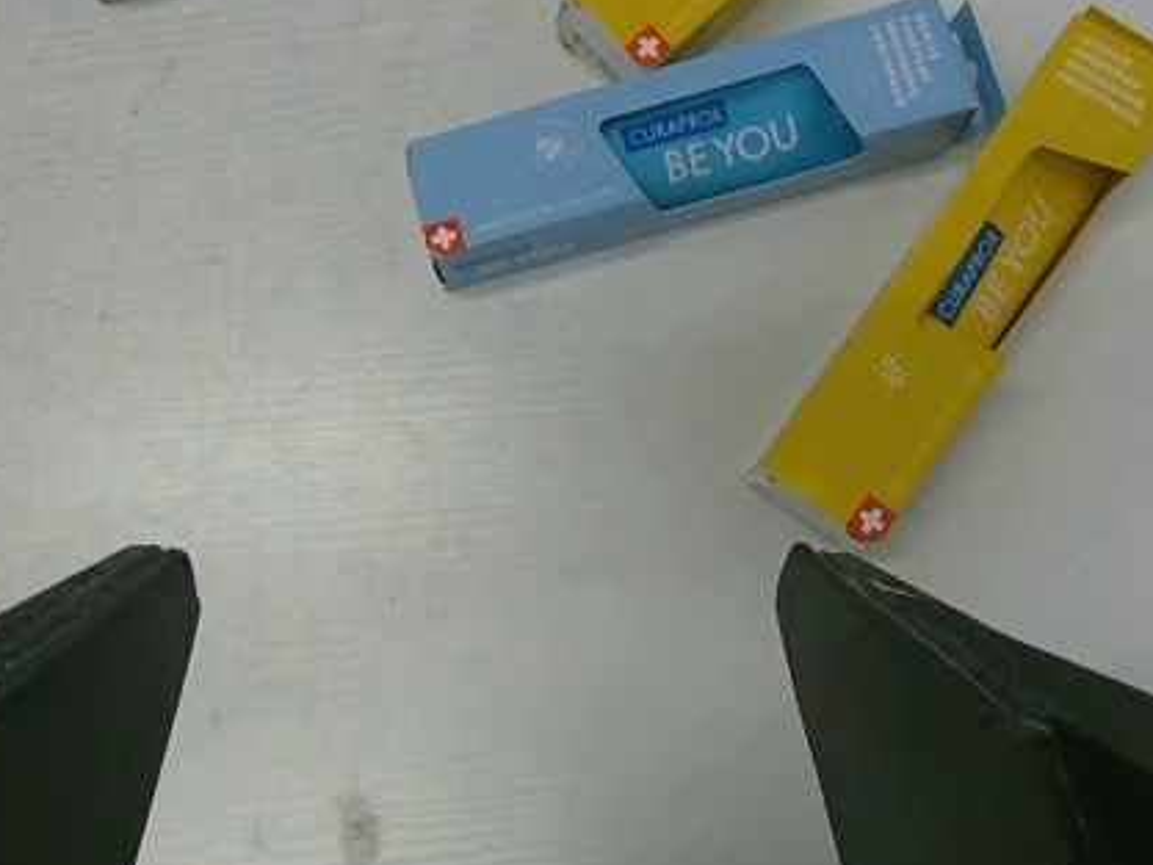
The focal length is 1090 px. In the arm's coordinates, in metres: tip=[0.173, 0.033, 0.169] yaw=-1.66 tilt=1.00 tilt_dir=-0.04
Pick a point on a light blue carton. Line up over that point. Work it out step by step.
Light blue carton: at (700, 145)
Spot straight below the gripper: (521, 558)
Gap right in the image ≈ 0.053 m
Gap up in the image ≈ 0.118 m
Image right, in the arm's axes = (cos(yaw), sin(yaw)) = (cos(-1.66), sin(-1.66)) = (-0.089, -0.996)
Image up, in the arm's axes = (-sin(yaw), cos(yaw)) = (0.996, -0.089)
Move = gap right × image right + gap up × image up = 0.053 × (-0.089, -0.996) + 0.118 × (0.996, -0.089) = (0.113, -0.063) m
Goal = tip + move = (0.173, 0.033) + (0.113, -0.063) = (0.286, -0.030) m
Length of the move = √(0.113² + (-0.063)²) = 0.129 m
Lined up before moving (within 0.02 m)? 0.129 ≥ 0.02, so no
